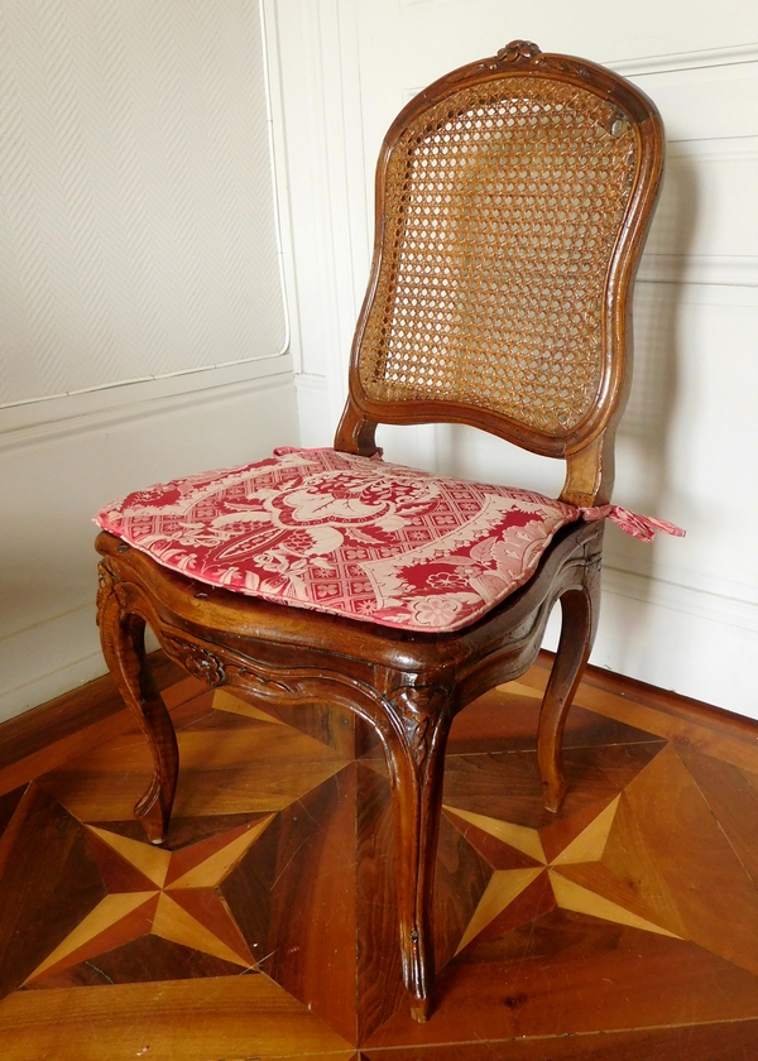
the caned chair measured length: 1.1 m
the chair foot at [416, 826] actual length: 0.4 m
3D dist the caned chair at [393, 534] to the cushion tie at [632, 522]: 0.3 m
